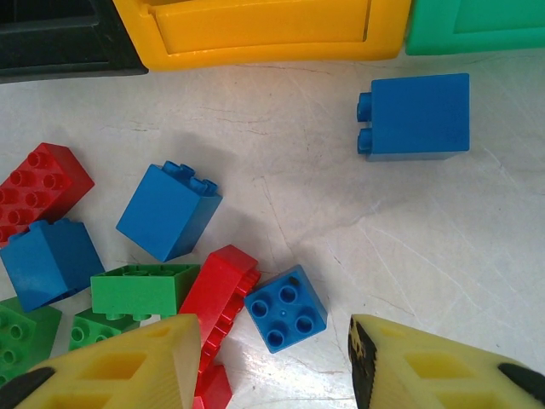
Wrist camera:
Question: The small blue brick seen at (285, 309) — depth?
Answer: 6.5 inches.

